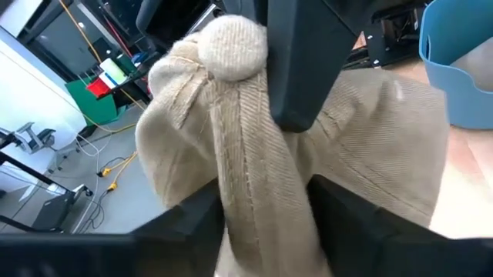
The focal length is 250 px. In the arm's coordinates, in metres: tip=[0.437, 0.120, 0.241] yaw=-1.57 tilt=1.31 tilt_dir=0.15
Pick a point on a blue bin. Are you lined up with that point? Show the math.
Blue bin: pixel (457, 19)
Going straight down, the gripper lands at: (271, 184)
Offset right in the image ≈ 0.259 m
Offset up in the image ≈ 0.318 m
Image right, in the arm's axes = (cos(yaw), sin(yaw)) = (cos(-1.57), sin(-1.57)) = (0.001, -1.000)
Image up, in the arm's axes = (-sin(yaw), cos(yaw)) = (1.000, 0.001)
Move = offset right · image right + offset up · image up = 0.259 · (0.001, -1.000) + 0.318 · (1.000, 0.001) = (0.318, -0.259) m
Goal = tip + move = (0.437, 0.120) + (0.318, -0.259) = (0.755, -0.139) m
Distance to move = √(0.318² + (-0.259)²) = 0.410 m
Lined up (within 0.02 m)? 0.410 ≥ 0.02, so no
